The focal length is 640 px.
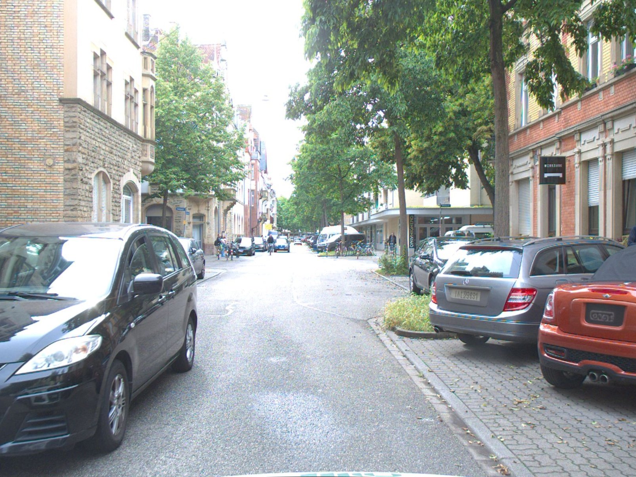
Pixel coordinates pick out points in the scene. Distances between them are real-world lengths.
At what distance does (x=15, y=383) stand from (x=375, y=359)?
483cm

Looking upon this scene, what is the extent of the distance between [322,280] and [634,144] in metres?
10.3

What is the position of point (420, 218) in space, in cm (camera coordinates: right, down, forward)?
(858, -164, 5389)

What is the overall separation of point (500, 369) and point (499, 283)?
97cm

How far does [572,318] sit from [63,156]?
57.9 feet

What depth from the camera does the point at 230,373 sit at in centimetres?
714

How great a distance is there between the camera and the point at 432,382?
272 inches

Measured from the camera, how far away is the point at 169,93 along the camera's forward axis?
37.9 m

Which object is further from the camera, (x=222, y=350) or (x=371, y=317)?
(x=371, y=317)

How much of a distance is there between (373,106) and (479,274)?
59.5 feet

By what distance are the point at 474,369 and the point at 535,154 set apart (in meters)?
16.5

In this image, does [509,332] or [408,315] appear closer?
[509,332]

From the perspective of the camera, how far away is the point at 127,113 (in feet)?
84.6

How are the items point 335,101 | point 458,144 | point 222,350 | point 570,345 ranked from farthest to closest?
point 458,144
point 335,101
point 222,350
point 570,345

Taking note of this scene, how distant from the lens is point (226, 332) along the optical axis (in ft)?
33.5

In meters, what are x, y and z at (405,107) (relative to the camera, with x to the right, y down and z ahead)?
(3.08, -4.41, 22.57)

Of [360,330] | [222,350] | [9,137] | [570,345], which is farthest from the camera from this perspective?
[9,137]

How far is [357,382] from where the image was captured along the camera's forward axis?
680 cm

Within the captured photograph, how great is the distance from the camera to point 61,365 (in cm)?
430

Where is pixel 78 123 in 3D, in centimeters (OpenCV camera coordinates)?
(-745, -340, 1990)

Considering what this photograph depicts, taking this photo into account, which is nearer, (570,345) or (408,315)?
(570,345)

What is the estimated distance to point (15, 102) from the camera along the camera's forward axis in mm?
19806

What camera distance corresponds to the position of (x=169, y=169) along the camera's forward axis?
3864 cm
